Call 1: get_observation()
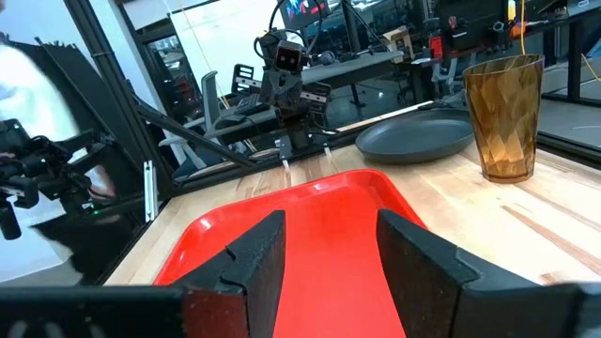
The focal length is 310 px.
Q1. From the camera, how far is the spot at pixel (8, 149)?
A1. Around 66.9 cm.

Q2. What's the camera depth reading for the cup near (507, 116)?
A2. Around 39.1 cm.

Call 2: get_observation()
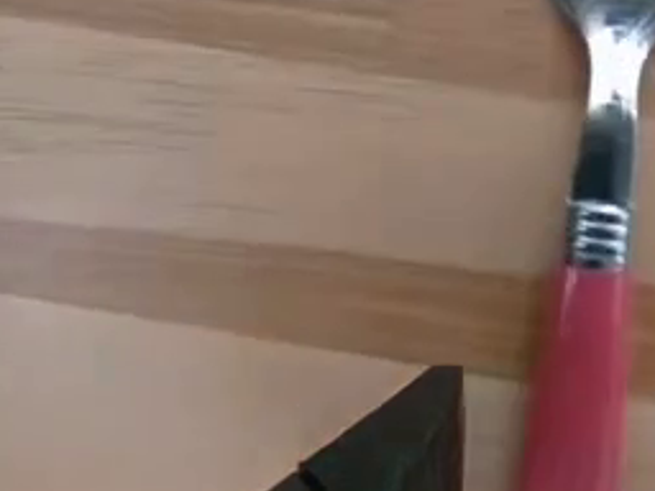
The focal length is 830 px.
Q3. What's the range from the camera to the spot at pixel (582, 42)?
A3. Around 12.8 cm.

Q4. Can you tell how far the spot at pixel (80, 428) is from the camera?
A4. Around 15.2 cm.

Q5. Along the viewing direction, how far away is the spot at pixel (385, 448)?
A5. Around 7.8 cm.

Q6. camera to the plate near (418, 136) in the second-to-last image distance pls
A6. Around 68.9 cm.

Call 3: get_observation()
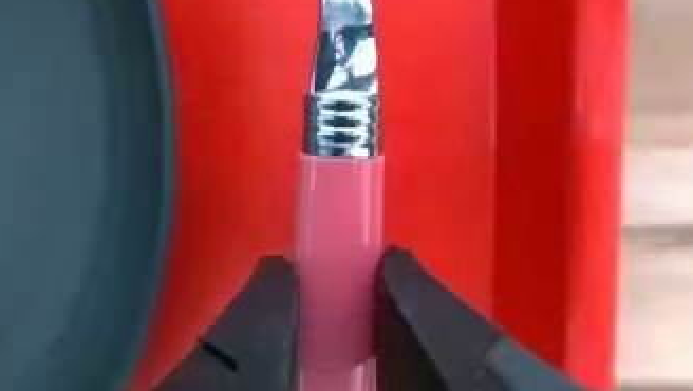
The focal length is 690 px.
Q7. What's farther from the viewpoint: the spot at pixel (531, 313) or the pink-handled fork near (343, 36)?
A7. The spot at pixel (531, 313).

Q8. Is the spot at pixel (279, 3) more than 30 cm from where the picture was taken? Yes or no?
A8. No.

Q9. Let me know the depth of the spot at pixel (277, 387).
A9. Around 6.4 cm.

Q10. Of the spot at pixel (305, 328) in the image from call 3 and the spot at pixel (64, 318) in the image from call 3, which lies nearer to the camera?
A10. The spot at pixel (305, 328) in the image from call 3.

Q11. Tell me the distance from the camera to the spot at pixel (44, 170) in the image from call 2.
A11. Around 15.1 cm.

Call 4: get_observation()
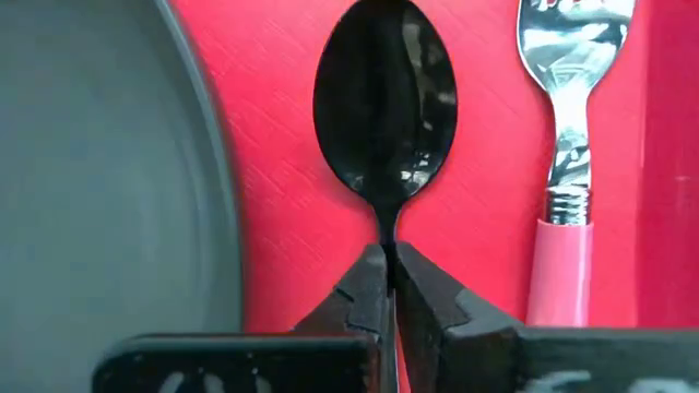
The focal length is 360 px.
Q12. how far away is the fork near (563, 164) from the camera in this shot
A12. Around 10.1 cm.

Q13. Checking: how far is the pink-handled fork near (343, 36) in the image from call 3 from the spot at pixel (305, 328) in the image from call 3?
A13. Around 4.3 cm.

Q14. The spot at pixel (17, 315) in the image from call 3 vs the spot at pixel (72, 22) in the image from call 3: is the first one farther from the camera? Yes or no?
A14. Yes.

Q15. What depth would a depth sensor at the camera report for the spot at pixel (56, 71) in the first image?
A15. Around 250.9 cm.

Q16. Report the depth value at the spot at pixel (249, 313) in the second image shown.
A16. Around 14.3 cm.

